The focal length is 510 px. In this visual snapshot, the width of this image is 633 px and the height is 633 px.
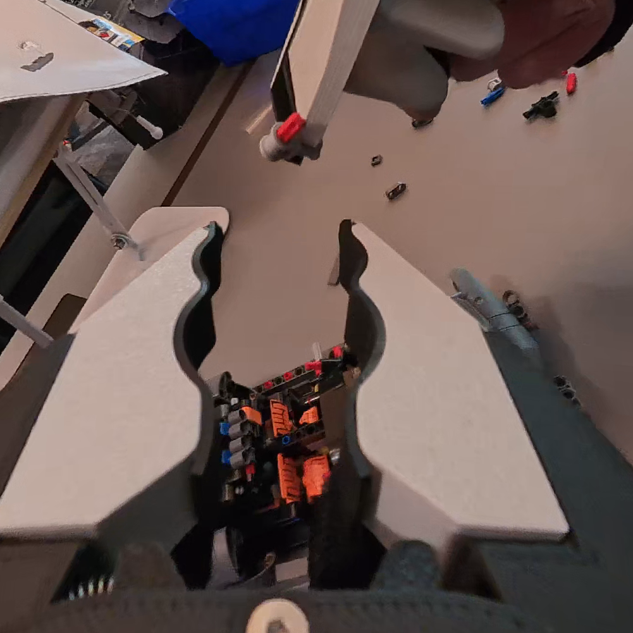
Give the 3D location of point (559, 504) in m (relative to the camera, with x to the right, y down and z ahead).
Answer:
(0.030, 0.023, 0.069)

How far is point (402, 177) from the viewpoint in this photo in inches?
15.04

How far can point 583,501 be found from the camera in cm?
7.0

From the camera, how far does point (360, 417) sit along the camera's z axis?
0.078 m

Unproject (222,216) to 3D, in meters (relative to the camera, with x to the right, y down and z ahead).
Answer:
(-0.092, -0.098, 0.481)

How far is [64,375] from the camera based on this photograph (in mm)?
82

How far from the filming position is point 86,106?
10.634ft

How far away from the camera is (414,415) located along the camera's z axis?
0.079 metres

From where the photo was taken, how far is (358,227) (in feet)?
0.422

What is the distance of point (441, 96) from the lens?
17.8cm

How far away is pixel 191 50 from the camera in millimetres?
635
